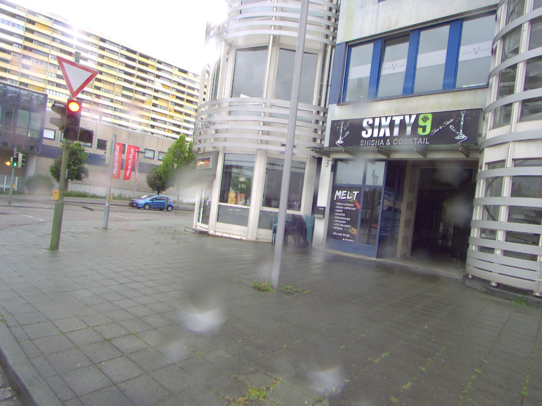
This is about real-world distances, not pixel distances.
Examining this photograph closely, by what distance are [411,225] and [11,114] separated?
52.0 m

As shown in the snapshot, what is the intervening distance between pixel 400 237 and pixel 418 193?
1926 millimetres

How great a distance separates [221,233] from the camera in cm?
1316

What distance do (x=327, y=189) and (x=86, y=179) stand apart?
50.3 m

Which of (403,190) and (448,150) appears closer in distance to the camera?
(448,150)

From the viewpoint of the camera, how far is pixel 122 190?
49.2 meters

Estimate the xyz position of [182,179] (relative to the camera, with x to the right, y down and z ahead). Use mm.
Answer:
(-11881, -3055, 45250)

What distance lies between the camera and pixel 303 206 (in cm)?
1267

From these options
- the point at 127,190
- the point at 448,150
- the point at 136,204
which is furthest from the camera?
the point at 127,190

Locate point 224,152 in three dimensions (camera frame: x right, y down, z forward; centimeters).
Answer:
(-182, -190, 1328)

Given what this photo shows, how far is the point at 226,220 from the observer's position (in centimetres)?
1328

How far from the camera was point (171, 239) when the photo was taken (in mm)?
11025

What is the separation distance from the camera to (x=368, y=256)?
419 inches

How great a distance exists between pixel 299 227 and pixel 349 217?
5.69 ft

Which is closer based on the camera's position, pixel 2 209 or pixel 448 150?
pixel 448 150

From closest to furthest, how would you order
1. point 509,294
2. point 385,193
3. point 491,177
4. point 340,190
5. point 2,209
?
point 509,294, point 491,177, point 385,193, point 340,190, point 2,209

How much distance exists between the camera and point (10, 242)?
773 cm

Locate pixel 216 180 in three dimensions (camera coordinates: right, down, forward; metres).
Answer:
(-2.13, -0.84, 13.31)

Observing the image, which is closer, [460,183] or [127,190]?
[460,183]

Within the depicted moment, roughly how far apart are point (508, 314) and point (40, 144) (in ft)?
162

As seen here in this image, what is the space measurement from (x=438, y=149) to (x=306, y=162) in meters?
4.71

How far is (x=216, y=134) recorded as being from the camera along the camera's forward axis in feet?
42.9

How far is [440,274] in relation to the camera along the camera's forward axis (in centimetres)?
889
